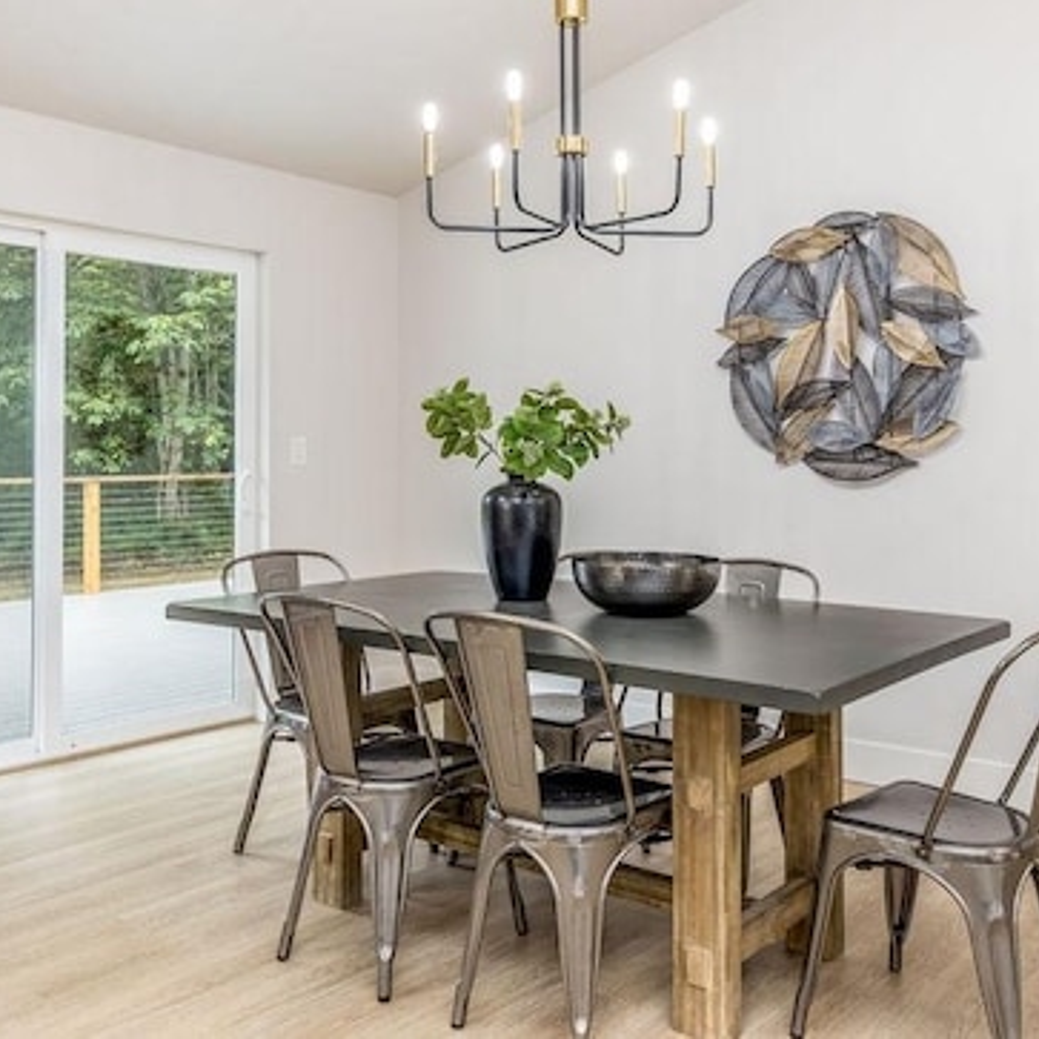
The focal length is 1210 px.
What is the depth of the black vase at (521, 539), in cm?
301.8
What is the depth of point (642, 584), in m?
2.773
